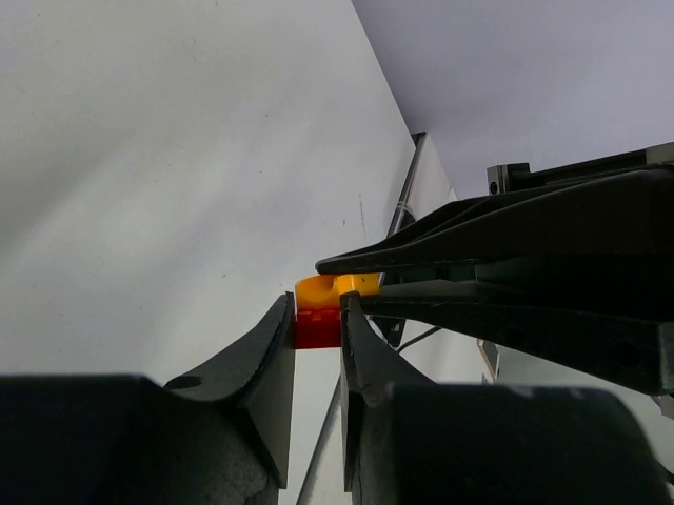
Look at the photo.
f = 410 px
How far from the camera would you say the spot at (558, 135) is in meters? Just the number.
0.663
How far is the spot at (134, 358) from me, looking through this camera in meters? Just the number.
0.266
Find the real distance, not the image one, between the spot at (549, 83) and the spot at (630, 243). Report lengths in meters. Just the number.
0.607
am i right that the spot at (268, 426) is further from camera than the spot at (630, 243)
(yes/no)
no
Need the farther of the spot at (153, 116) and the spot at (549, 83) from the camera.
spot at (549, 83)
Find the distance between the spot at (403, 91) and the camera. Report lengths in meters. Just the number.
0.683
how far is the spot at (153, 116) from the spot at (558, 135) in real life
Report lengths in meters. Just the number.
0.624
